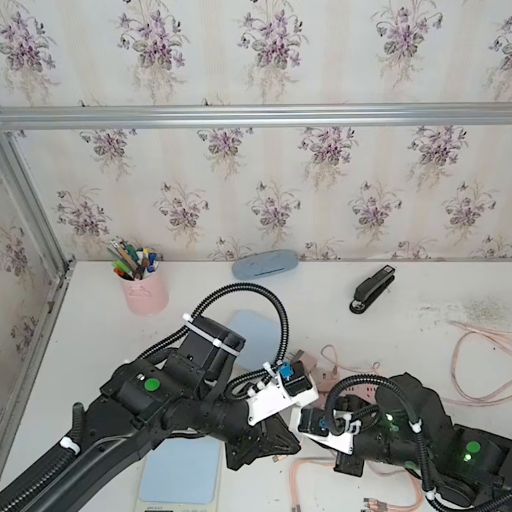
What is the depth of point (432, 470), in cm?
56.7
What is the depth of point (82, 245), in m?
1.206
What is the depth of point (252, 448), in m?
0.593
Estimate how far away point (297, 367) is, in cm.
60.3
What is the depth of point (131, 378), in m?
0.516
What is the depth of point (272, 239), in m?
1.213
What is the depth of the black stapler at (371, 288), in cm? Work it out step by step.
Endpoints: (348, 309), (394, 267)
Physical span ≈ 14.9 cm
Span in pixels = √((394 − 348)² + (309 − 267)²) = 62 px
Focal length ≈ 510 px
Distance = focal length × physical span ÷ span in pixels = 510 × 14.9 ÷ 62 = 122.6 cm
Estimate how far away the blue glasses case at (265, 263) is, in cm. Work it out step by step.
Endpoints: (233, 272), (297, 254)
Physical span ≈ 15.7 cm
Span in pixels = √((297 − 233)² + (272 − 254)²) = 66 px
Distance = focal length × physical span ÷ span in pixels = 510 × 15.7 ÷ 66 = 121.3 cm
